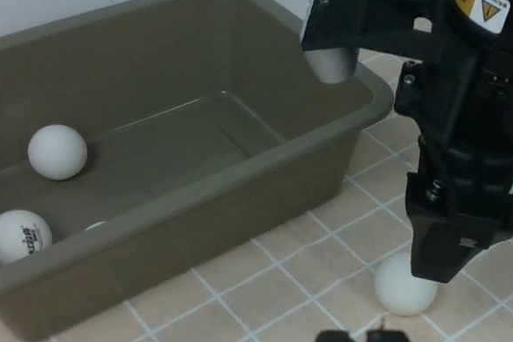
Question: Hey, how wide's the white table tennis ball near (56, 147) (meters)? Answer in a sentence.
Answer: The width across the white table tennis ball near (56, 147) works out to 0.041 metres.

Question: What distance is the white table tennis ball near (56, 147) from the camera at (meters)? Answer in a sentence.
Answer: The z-distance from the camera to the white table tennis ball near (56, 147) is 0.578 metres.

